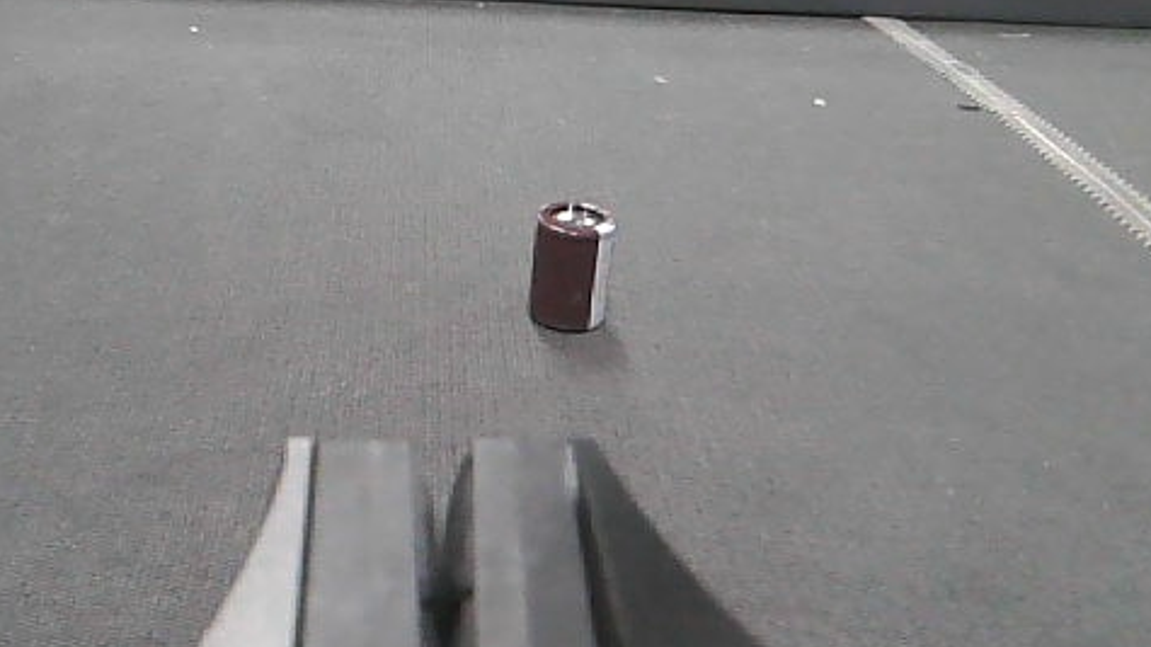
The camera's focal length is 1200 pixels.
Question: how wide the small dark brown cylindrical capacitor near (575, 270) is?
Answer: 1 inch

Question: Along whichever side is longest, how long is the small dark brown cylindrical capacitor near (575, 270)?
Answer: 2 inches

Question: How much distance separates the camera from the small dark brown cylindrical capacitor near (575, 270)?
Answer: 18 inches

Question: At what distance from the camera does the pale strip near (1060, 146) appear?
Answer: 26 inches

